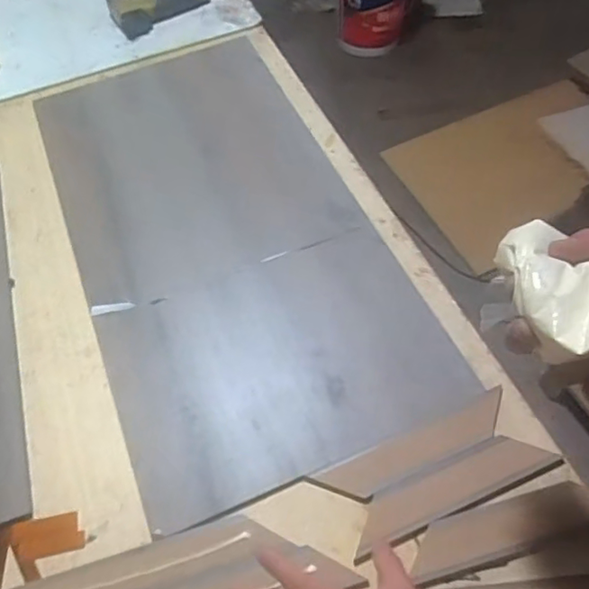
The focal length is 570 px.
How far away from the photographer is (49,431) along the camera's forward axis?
0.613 meters

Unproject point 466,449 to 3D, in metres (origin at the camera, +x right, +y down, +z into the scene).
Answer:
(0.172, 0.155, 0.567)

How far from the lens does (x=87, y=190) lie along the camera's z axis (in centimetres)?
79.9

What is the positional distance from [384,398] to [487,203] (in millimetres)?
1685

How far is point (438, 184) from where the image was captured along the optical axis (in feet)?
6.797

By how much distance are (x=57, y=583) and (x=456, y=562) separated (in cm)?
36.7

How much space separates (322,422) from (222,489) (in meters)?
0.120

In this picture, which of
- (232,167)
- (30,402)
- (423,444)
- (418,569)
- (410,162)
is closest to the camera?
(418,569)

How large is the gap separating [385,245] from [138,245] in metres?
0.320

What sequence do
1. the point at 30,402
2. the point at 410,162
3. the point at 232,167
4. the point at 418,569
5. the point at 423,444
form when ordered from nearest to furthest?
the point at 418,569
the point at 423,444
the point at 30,402
the point at 232,167
the point at 410,162

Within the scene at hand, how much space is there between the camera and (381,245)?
723 mm

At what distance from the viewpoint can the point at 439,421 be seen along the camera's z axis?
1.909 ft

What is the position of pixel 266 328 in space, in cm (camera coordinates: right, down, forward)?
(-3.3, 3.9, 66.2)

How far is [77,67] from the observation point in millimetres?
992

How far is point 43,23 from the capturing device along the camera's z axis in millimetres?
1084

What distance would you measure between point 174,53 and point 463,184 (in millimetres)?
1372

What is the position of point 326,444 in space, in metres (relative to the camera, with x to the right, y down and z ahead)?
(0.033, 0.153, 0.577)

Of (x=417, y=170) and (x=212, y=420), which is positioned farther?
(x=417, y=170)

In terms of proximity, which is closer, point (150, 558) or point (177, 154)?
point (150, 558)

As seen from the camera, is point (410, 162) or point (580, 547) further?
point (410, 162)

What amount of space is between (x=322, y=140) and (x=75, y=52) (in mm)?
512

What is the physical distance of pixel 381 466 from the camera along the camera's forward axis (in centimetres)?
56.4

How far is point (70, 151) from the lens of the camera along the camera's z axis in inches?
33.06
